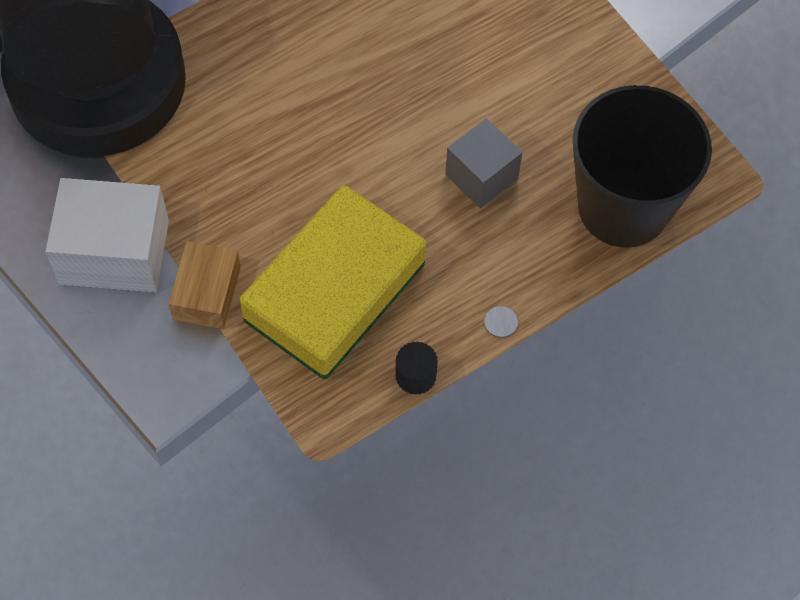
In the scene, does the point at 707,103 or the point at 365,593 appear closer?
the point at 365,593

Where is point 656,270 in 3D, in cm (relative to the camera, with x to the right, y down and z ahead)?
(29.1, -3.3, 177.4)

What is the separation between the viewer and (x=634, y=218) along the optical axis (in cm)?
100.4

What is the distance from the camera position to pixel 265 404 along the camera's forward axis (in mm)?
1696

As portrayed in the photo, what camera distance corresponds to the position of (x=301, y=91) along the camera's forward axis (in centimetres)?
111.1

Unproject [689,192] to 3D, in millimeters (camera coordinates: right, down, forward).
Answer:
(183, -68, 987)

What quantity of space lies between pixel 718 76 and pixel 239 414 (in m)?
0.711

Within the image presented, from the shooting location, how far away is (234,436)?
1.680 m

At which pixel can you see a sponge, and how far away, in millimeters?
[333, 281], 1009 millimeters

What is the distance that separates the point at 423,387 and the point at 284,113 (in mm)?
233

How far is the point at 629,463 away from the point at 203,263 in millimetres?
775

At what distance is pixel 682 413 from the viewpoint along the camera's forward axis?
1.699m

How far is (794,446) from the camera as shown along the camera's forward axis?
5.525 feet

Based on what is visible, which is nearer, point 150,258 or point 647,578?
point 150,258

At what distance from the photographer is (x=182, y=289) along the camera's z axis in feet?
3.331

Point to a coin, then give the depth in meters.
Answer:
(501, 321), 1.033 meters

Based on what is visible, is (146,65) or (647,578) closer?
(146,65)

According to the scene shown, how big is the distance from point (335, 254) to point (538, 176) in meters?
0.163

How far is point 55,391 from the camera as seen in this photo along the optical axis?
1.699 m
